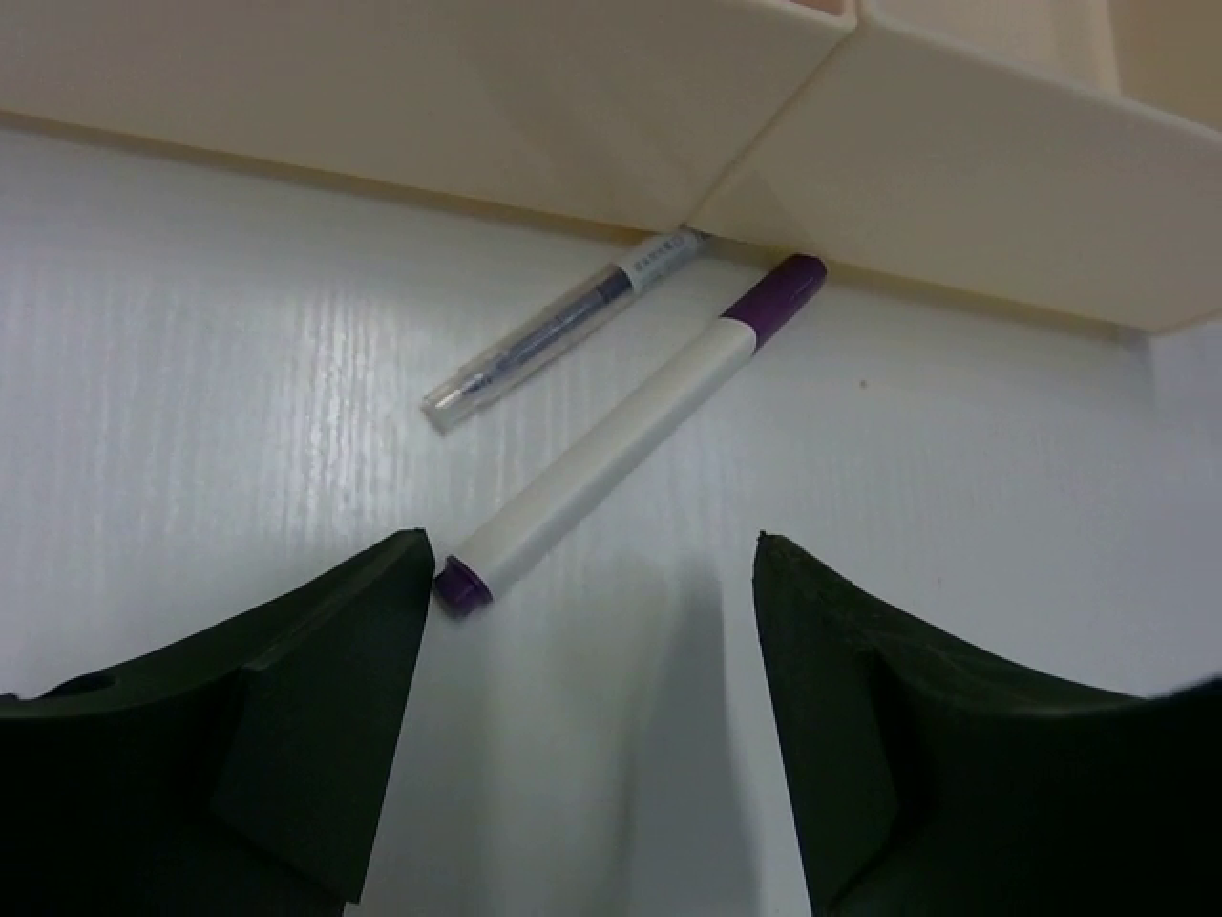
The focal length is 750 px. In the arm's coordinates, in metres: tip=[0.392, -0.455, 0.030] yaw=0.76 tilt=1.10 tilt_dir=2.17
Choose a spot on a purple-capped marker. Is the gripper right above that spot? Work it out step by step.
Purple-capped marker: at (527, 526)
Going straight down, the gripper lands at: (567, 557)
Offset right in the image ≈ -0.009 m
Offset up in the image ≈ 0.007 m
Image right, in the arm's axes = (cos(yaw), sin(yaw)) = (cos(0.76), sin(0.76)) = (0.725, 0.689)
Image up, in the arm's axes = (-sin(yaw), cos(yaw)) = (-0.689, 0.725)
Move = offset right × image right + offset up × image up = -0.009 × (0.725, 0.689) + 0.007 × (-0.689, 0.725) = (-0.011, -0.001) m
Target = tip + move = (0.392, -0.455) + (-0.011, -0.001) = (0.381, -0.456) m
Length of the move = √((-0.011)² + (-0.001)²) = 0.011 m
Lined up (within 0.02 m)? 0.011 < 0.02, so yes
